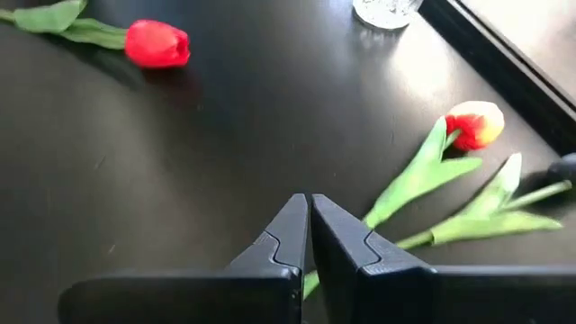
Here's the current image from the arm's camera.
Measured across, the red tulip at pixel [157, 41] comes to 4.4 cm.
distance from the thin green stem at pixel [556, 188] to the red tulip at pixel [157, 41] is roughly 29.7 cm
